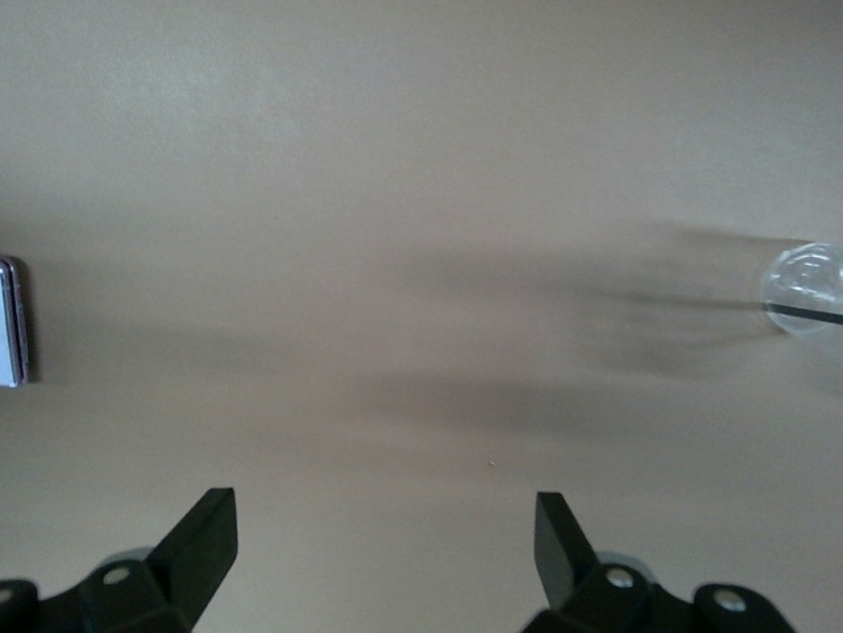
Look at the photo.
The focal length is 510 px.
**Which side of the fingers is the phone on, and how far over?
A: 0.25m to the right B: 0.25m to the left**
B

**How far does the hand need to go straight ahead to be even with the phone?
A: 0.24m B: 0.17m**
B

**As viewed from the wrist camera, by how much is the phone above or below the gripper's line?
A: 0.04m up B: 0.04m down**
A

